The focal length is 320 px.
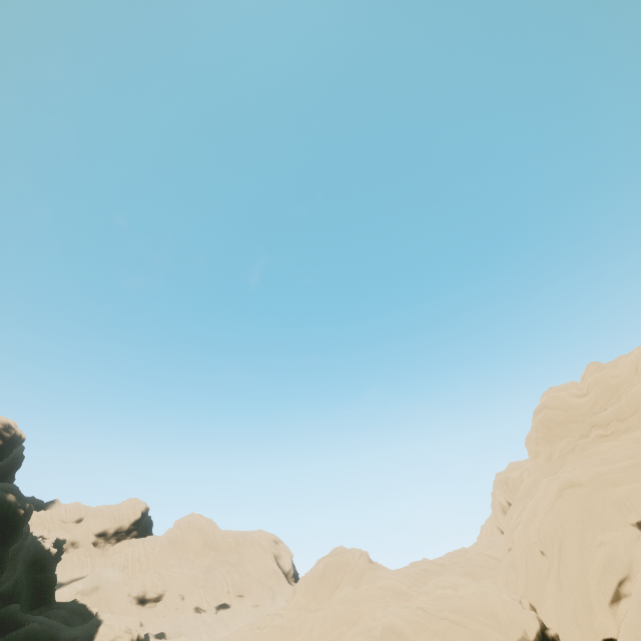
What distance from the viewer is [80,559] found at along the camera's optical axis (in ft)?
250

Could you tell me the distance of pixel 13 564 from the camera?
39344mm

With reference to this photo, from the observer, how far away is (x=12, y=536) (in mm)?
35375

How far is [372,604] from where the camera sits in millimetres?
18859

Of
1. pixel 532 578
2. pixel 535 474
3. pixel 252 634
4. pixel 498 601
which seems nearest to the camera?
pixel 498 601

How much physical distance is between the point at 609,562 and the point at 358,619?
43.2ft

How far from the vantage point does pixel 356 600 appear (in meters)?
19.7

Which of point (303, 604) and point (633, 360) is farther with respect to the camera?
point (303, 604)

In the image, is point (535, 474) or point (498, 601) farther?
point (535, 474)

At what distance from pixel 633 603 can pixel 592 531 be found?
5557 mm

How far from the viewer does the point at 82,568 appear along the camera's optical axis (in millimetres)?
72500

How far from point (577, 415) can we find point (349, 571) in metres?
20.9

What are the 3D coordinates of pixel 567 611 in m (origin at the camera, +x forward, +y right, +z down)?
(13.10, 10.09, 11.89)

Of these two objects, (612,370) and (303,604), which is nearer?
(612,370)

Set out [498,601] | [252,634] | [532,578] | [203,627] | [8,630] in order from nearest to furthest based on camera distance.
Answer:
[498,601]
[532,578]
[252,634]
[8,630]
[203,627]

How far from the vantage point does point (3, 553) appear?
1299 inches

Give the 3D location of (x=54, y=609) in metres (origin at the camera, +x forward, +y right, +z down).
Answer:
(44.59, -37.00, 40.20)

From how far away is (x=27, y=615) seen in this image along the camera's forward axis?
37.7 metres

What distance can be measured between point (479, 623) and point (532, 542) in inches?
228

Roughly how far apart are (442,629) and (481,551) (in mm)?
14901

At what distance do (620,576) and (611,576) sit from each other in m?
0.31

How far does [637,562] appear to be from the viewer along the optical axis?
12594 mm

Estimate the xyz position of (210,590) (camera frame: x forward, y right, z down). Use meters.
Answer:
(67.56, -23.12, 56.90)
